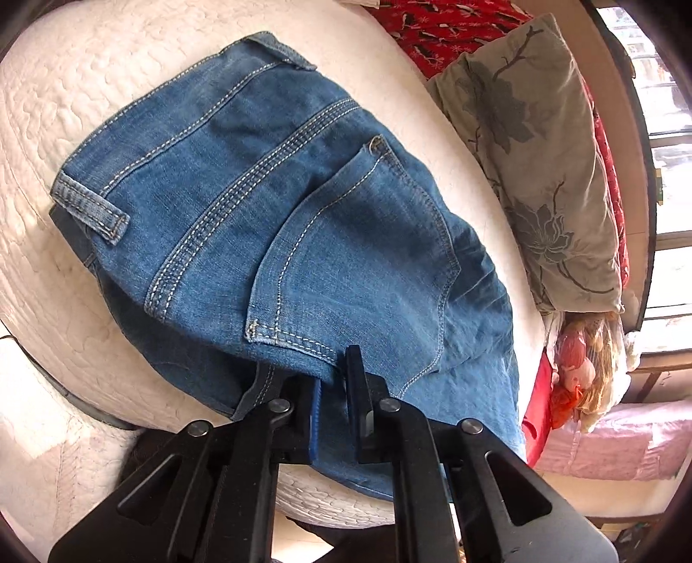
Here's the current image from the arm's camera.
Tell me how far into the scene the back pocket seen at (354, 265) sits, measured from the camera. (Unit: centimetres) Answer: About 15.0 cm.
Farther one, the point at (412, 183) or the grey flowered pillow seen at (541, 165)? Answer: The grey flowered pillow seen at (541, 165).
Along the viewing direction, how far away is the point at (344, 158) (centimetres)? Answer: About 13.7 cm.
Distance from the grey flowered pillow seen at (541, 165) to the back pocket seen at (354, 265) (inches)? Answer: About 16.5 in.
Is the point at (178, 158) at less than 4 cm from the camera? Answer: No.
